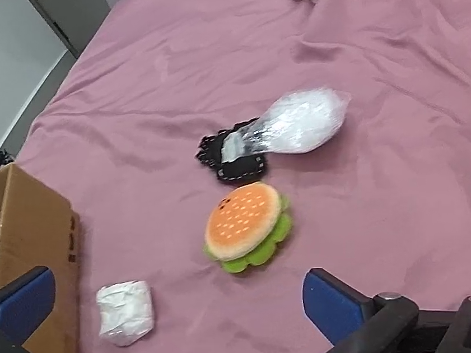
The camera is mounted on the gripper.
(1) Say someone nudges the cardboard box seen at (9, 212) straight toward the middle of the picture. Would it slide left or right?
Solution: right
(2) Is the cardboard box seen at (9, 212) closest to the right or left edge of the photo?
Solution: left
